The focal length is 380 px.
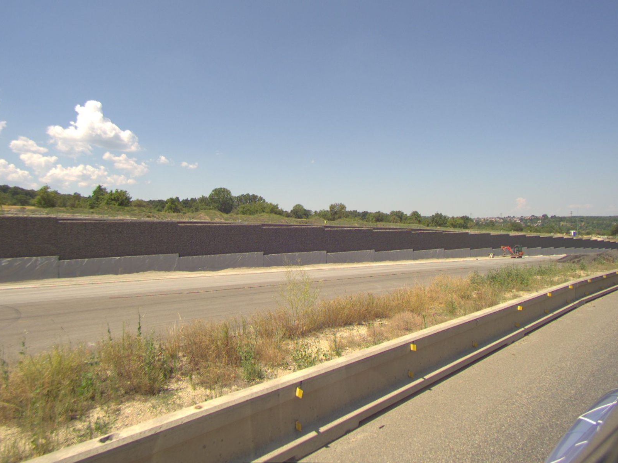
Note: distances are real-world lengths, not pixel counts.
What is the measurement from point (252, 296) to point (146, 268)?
17410 millimetres

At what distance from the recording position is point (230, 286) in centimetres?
2476

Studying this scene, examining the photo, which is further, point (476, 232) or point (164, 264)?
point (476, 232)

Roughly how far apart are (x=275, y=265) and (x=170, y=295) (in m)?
20.3

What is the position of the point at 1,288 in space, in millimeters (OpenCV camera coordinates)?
(-18937, 3377, 22426)

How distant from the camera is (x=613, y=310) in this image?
7.73 metres

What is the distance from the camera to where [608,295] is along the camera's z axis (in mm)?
9538

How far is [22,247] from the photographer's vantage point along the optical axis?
2753 cm

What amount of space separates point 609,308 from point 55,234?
33372 millimetres

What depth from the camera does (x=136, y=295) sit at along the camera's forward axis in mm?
20138

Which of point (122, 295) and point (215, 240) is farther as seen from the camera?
point (215, 240)

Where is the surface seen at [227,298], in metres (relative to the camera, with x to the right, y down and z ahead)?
(-4.21, 3.34, 19.56)

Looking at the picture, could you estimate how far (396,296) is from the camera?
1219cm

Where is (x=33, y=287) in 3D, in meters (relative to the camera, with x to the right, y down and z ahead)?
(-17.36, 3.40, 23.05)

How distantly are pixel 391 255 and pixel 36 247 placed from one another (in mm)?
45371

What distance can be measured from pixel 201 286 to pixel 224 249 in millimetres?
15306

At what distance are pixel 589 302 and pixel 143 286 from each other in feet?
75.0

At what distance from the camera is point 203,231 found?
3773 cm

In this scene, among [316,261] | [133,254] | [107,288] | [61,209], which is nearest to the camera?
[107,288]

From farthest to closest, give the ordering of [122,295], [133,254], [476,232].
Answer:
[476,232] > [133,254] > [122,295]

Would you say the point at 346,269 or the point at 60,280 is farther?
the point at 346,269

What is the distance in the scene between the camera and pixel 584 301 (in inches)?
325

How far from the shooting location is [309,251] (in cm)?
4722
